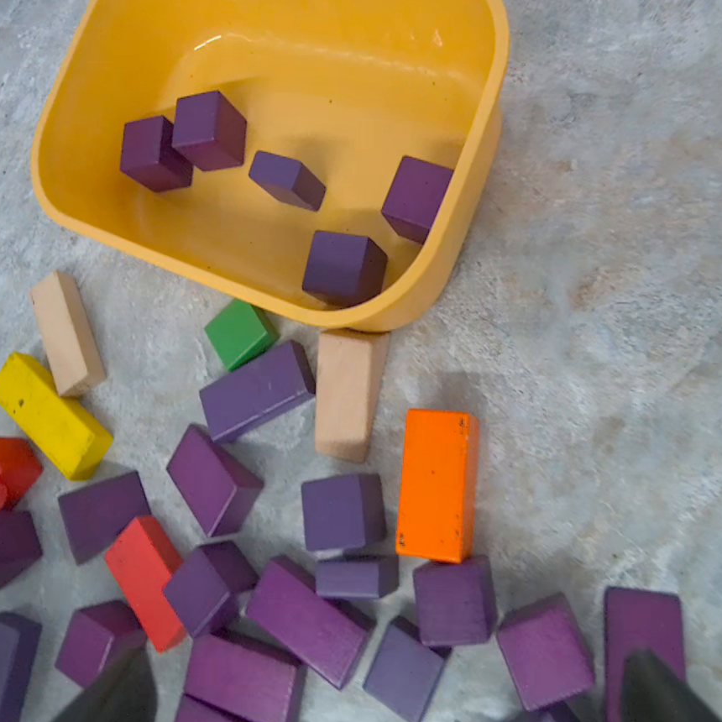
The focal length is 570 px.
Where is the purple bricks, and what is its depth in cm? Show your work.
Pixel: (209, 128)
Endpoints: (174, 131), (246, 131)
Apparent span = 246 - 174 = 72 px
Actual span: about 3.9 cm
Depth = focal length * actual span / apparent span = 570 * 3.9 / 72 = 30.9 cm
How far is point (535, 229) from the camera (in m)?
0.286
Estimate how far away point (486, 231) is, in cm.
29.4
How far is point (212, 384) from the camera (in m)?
0.305
